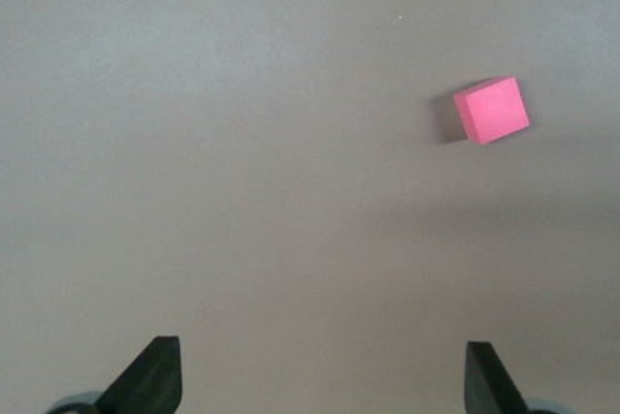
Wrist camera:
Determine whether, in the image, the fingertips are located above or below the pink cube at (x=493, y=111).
below

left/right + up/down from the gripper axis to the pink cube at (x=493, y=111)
right by 167 mm, up by 111 mm

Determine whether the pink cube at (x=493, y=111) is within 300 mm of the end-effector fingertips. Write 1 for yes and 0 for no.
0

